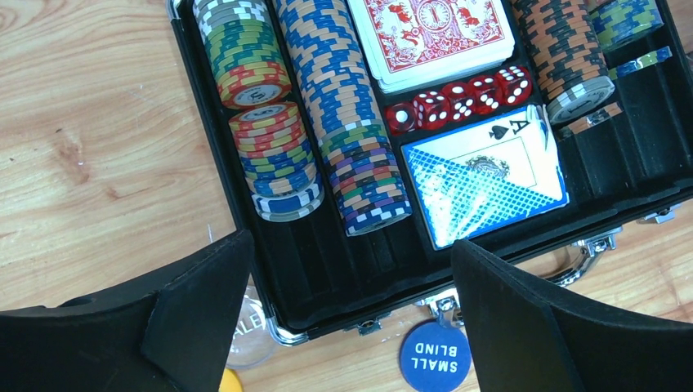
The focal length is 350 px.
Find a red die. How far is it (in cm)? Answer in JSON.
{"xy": [431, 105], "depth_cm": 20.6}
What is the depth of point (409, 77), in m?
0.208
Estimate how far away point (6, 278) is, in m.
0.206
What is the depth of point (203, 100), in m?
0.189
